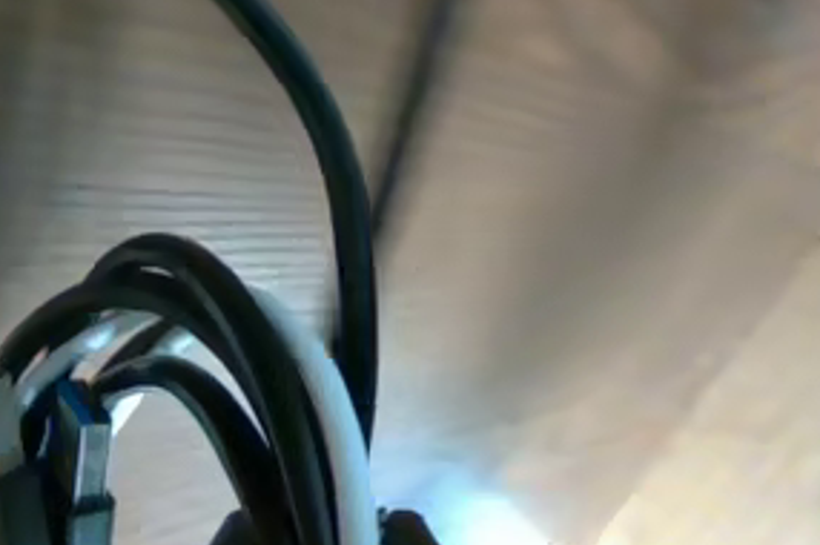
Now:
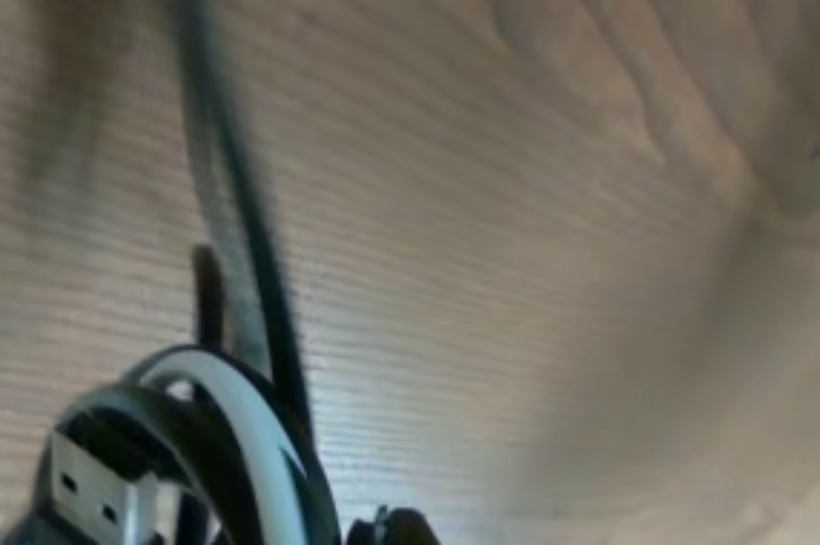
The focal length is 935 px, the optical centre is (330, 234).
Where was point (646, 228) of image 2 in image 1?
[567, 136]
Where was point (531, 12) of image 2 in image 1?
out of view
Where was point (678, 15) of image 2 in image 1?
out of view
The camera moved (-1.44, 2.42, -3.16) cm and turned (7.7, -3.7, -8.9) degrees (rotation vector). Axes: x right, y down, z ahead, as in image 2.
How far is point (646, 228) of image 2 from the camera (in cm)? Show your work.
Same point in image 1: (567, 136)
Lens distortion: small
Without the rotation = (567, 136) rotated by (-7.7, 3.7, 8.9) degrees = (634, 304)
Parallax in y = 304 − 228 = 76 px
Pixels from centre = 304 − 234 = 70 px
Depth = (focal length × move down − pixels from centre × move ahead) ÷ parallax = (935 × 2.42 − 70 × (-3.16)) ÷ 76 = (2262.7 − (-221.2)) ÷ 76 = 2483.9 ÷ 76 = 32.7 cm
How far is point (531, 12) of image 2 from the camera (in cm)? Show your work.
Same point in image 1: out of view, so can't triangulate
Depth by eye ≈ 22.0 cm
